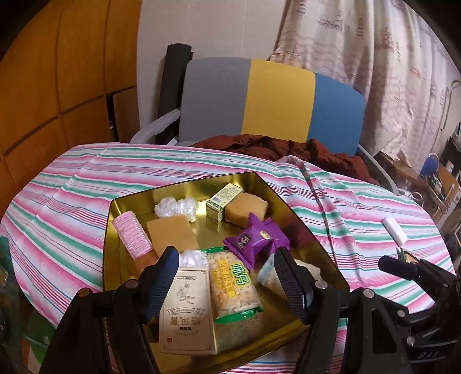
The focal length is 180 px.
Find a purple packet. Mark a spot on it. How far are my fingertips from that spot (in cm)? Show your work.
Where the fingertips would meet: at (226, 246), depth ≈ 13.1 cm
Purple packet: at (255, 238), depth ≈ 22.5 cm
Ahead = object depth - fingertip depth = 22.5 - 13.1 = 9.4 cm
Right of the fingertips ≈ 3.8 cm
Down from the fingertips ≈ 1.4 cm
Straight-line distance = sqrt(ahead^2 + right^2 + down^2) = sqrt(9.4^2 + 3.8^2 + 1.4^2) = 10.2 cm
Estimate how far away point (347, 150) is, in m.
0.887
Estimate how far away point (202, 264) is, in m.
0.209
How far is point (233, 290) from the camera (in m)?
0.189
